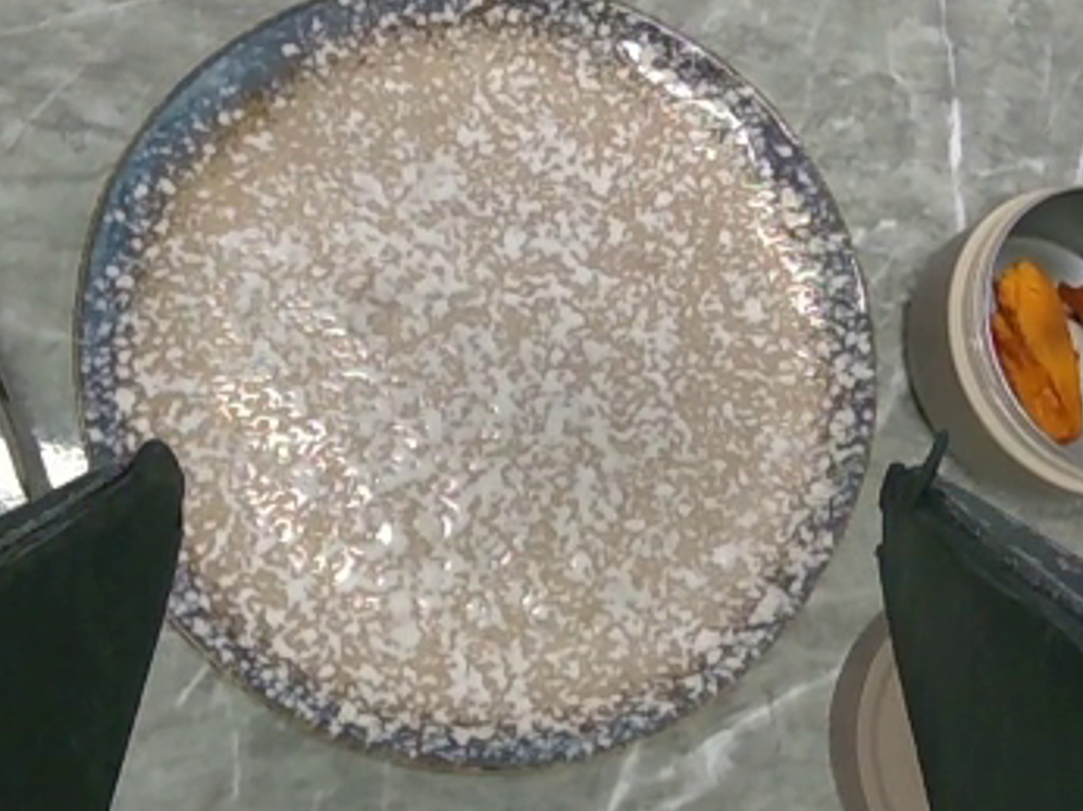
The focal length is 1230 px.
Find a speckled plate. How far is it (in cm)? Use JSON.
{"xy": [477, 292], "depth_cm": 42.7}
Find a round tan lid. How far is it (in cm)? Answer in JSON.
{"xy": [874, 756], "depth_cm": 42.0}
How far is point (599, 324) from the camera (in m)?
0.436
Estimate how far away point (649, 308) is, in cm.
44.3
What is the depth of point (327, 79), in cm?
42.7
